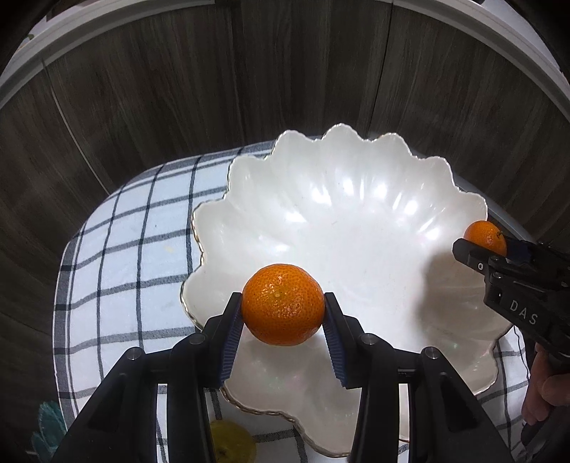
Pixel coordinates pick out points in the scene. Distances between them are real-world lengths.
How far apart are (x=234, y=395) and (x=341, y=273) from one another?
13.7 cm

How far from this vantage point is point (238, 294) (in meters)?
0.11

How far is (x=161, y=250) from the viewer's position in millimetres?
210

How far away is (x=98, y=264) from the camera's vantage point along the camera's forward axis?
0.20 meters

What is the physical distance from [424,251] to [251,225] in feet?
0.59

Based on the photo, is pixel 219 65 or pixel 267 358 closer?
pixel 267 358

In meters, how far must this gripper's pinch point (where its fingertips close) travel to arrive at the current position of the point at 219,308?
0.04

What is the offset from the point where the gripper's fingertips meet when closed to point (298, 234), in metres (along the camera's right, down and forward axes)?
(0.016, -0.042, 0.082)

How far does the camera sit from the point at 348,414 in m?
0.11

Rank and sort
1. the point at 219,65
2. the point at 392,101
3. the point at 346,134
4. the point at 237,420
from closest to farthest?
the point at 237,420 → the point at 346,134 → the point at 392,101 → the point at 219,65

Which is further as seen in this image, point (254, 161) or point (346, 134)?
point (346, 134)

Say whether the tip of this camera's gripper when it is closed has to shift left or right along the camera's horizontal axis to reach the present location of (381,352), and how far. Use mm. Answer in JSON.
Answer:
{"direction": "right", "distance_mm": 36}

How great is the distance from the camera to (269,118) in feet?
1.79

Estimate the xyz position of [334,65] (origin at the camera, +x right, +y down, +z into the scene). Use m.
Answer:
(0.110, -0.368, 0.335)

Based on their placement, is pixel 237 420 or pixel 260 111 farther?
pixel 260 111

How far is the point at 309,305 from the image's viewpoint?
9.9 centimetres

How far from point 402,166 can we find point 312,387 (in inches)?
9.15

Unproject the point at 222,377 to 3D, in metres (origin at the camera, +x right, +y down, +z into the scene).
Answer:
(-0.021, 0.048, 0.064)

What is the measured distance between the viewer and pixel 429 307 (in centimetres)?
16.6

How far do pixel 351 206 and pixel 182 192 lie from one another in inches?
8.05

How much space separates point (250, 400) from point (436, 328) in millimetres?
170

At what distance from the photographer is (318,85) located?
395mm

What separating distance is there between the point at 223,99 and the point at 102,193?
1.297 feet

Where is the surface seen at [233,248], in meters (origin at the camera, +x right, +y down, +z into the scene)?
(-0.039, 0.005, 0.173)

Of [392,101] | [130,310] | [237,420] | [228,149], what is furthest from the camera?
[228,149]

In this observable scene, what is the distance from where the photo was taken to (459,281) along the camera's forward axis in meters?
0.16

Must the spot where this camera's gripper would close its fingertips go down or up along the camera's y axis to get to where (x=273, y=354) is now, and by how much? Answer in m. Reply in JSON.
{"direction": "down", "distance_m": 0.042}
